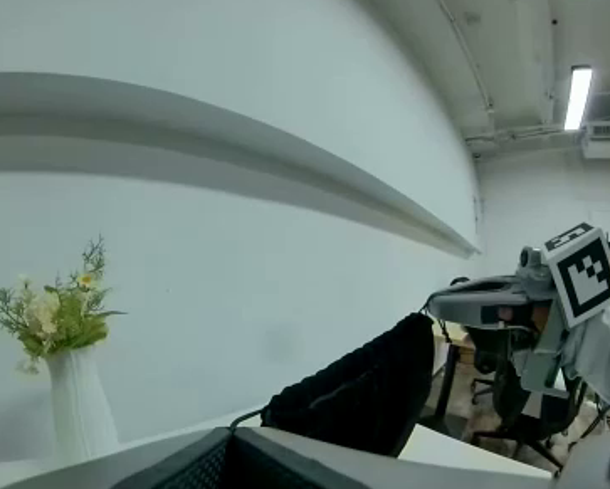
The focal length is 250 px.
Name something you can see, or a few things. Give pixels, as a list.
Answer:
- upright bag (367,380)
- thin cord (249,415)

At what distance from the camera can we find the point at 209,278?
0.66 meters

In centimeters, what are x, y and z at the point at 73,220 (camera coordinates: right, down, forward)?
(-49.0, -8.1, 41.5)

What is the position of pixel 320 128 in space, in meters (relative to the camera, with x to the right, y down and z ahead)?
(0.059, -0.373, 0.842)

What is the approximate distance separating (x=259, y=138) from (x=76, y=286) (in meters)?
0.64

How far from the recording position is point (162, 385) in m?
0.51

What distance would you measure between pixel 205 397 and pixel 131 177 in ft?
2.11

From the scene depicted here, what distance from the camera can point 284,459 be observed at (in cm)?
6.6

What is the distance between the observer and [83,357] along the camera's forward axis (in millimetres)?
206

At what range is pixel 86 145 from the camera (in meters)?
0.45

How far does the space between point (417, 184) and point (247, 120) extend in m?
1.20

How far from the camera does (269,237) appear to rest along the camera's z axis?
835 mm

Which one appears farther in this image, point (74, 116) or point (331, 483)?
point (74, 116)

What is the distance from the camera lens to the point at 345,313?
1.14 meters

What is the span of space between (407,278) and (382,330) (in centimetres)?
45.0

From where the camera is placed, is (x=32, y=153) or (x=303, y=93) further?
(x=303, y=93)

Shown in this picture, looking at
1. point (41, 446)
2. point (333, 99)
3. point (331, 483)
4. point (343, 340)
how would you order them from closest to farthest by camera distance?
point (331, 483) → point (41, 446) → point (333, 99) → point (343, 340)

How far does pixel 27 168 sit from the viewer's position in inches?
13.64
